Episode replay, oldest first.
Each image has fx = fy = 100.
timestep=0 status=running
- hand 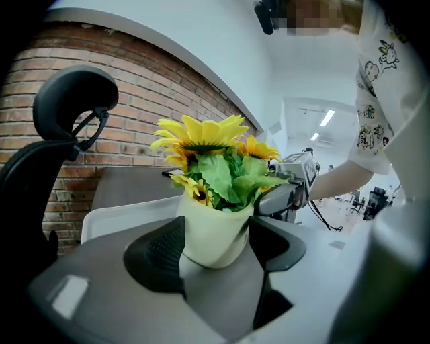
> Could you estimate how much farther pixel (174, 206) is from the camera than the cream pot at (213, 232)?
About 13.1 cm
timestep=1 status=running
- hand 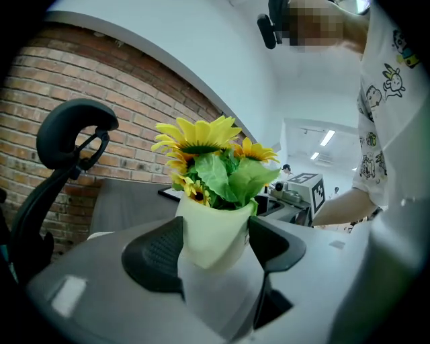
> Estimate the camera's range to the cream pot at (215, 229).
About 7.7 cm
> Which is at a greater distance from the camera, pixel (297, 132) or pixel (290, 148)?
Pixel (290, 148)
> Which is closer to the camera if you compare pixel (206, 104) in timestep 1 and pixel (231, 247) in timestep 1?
Pixel (231, 247) in timestep 1
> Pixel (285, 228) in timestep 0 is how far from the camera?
About 5.6 cm
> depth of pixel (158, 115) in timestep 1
About 47.3 cm
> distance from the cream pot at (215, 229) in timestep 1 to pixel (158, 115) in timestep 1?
About 61.4 cm
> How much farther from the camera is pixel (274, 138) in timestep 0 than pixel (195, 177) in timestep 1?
180.0 cm
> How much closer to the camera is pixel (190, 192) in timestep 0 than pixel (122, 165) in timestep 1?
31.5 cm
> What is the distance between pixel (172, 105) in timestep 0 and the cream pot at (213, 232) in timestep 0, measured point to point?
About 65.7 cm
